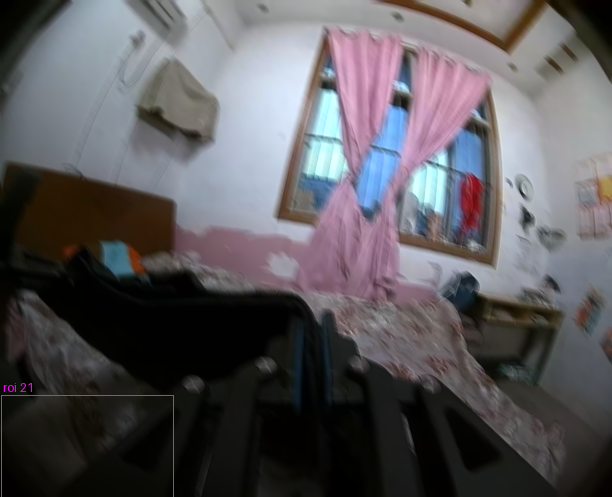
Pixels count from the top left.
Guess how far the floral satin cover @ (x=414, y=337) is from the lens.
1.06 meters.
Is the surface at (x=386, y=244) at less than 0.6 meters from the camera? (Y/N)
N
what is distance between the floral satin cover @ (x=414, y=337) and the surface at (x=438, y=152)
Around 1.34 meters.
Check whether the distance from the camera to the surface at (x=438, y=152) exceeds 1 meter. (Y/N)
Y
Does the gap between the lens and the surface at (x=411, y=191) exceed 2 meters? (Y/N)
N
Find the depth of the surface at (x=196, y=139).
Approximately 1.62 meters.
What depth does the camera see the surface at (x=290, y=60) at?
That's 1.59 meters.
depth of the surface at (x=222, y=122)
That's 1.66 meters.
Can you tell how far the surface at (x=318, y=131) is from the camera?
1.64 meters.
